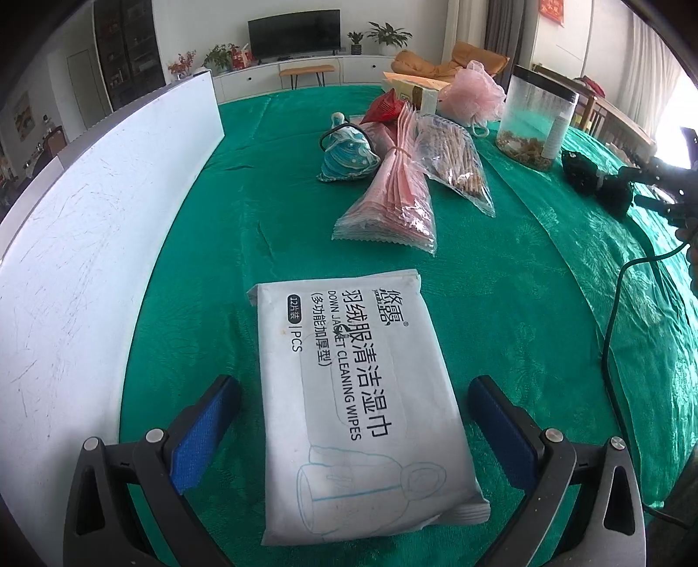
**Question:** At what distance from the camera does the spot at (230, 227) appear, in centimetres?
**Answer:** 16.8 centimetres

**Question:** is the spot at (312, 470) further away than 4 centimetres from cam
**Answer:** yes

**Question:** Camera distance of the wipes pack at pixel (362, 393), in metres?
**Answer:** 0.091 metres

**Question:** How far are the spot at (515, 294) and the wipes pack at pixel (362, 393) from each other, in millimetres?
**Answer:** 109 millimetres

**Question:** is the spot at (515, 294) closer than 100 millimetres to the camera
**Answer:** no

